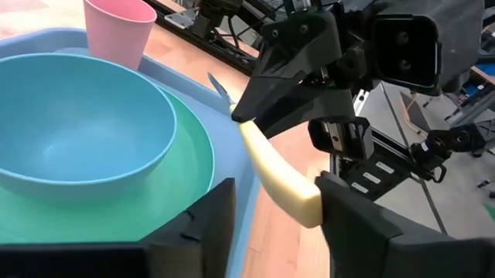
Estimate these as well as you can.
Q1. If the right half of the photo were blacked out, could you still see the part of the teal plate at (36, 222)?
A1. Yes.

Q2. Is the claim 'the pink cup at (121, 19) is not on the right side of the photo' correct?
A2. Yes.

Q3. Should someone behind the camera, looking the same way, grab the blue bowl at (88, 120) with their left or right hand if they want to reach across their body?
A3. Right.

Q4. Splitting the photo into two halves along a vertical line through the gripper, is the pink cup at (121, 19) found in the right or left part?
A4. Left.

